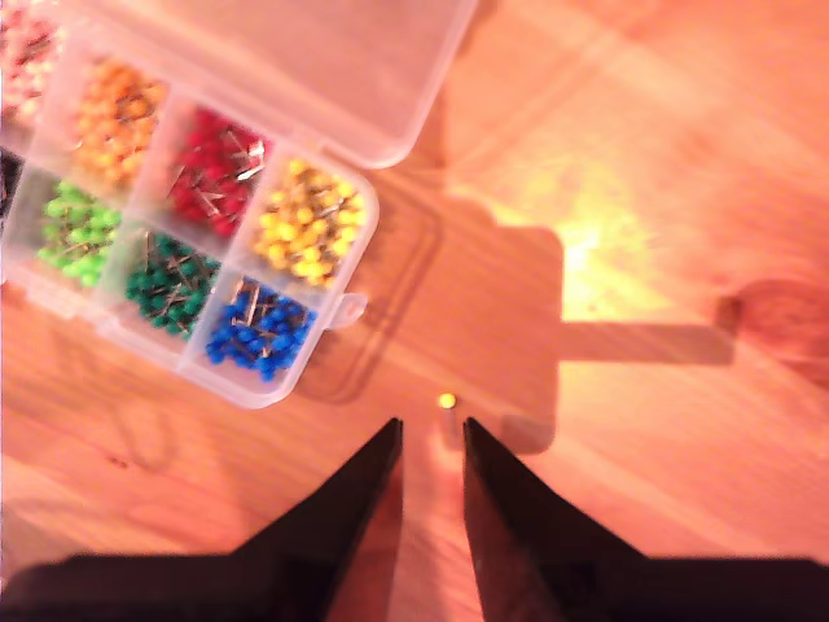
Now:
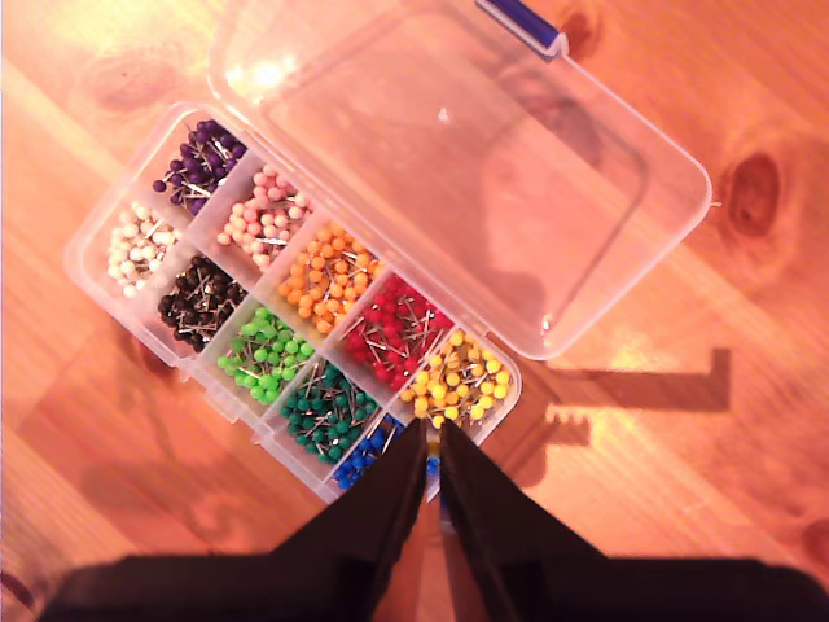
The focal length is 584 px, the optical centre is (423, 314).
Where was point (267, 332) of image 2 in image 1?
[79, 208]
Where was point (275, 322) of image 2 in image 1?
[83, 194]
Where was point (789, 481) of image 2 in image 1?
[709, 248]
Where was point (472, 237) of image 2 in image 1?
[287, 36]
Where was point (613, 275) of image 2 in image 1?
[465, 45]
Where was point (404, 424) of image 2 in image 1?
[267, 281]
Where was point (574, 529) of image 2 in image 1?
[482, 352]
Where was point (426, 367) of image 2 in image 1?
[270, 207]
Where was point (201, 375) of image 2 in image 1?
[17, 273]
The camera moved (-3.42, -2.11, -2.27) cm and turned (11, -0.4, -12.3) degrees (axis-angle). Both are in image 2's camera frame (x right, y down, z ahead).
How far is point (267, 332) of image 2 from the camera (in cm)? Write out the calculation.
In image 1: (79, 208)
Lens distortion: small
Without the rotation = (79, 208) rotated by (-11, 0.4, 12.3) degrees = (111, 253)
Disparity in x = 111 - 267 = -156 px
Pixels from centre = 111 - 423 = -312 px
Depth = (focal length * move right - pixels from centre * move ahead) / disparity = (584 * (-3.42) - (-312) * (-2.27)) / (-156) = (-1997.28 - 708.24) / (-156) = -2705.52 / (-156) = 17.3 cm
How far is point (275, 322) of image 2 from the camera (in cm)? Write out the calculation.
In image 1: (83, 194)
Lens distortion: small
Without the rotation = (83, 194) rotated by (-11, 0.4, 12.3) degrees = (119, 241)
Disparity in x = 119 - 275 = -156 px
Pixels from centre = 119 - 423 = -304 px
Depth = (focal length * move right - pixels from centre * move ahead) / disparity = (584 * (-3.42) - (-304) * (-2.27)) / (-156) = (-1997.28 - 690.08) / (-156) = -2687.36 / (-156) = 17.2 cm
